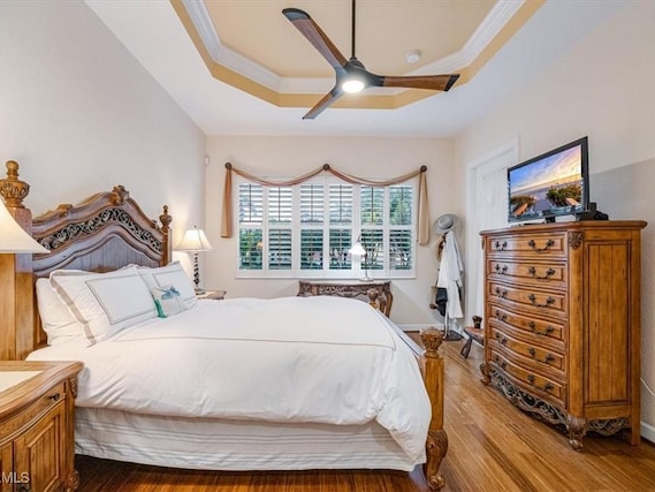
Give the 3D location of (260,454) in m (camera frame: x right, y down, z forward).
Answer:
(-0.34, 1.06, 1.62)

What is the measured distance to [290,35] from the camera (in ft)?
9.12

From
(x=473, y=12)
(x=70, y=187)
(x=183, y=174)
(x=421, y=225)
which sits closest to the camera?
(x=70, y=187)

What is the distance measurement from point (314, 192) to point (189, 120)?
1842mm

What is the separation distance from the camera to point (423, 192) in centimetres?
456

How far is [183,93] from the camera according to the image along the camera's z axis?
3.27 m

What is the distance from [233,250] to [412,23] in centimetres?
333

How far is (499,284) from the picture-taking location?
2692 millimetres

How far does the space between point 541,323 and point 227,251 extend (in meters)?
3.68

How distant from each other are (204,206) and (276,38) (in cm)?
241

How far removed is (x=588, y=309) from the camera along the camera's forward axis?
6.55ft

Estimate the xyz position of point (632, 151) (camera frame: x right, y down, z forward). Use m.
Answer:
(1.99, -0.62, 2.15)

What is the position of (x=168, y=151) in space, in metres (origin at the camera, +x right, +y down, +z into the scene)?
(-1.66, -0.98, 3.29)

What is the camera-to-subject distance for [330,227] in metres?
4.62

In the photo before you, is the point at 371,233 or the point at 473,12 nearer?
the point at 473,12

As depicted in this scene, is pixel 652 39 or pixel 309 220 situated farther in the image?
pixel 309 220

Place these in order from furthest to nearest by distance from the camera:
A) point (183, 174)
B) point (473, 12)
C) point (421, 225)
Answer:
point (421, 225), point (183, 174), point (473, 12)

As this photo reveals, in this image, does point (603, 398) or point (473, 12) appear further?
point (473, 12)

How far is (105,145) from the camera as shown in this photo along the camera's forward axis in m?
2.31

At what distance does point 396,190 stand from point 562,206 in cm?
252

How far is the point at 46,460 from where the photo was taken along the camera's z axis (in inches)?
49.7

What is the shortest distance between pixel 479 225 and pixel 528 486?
3.02 metres

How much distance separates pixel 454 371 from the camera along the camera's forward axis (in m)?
3.17
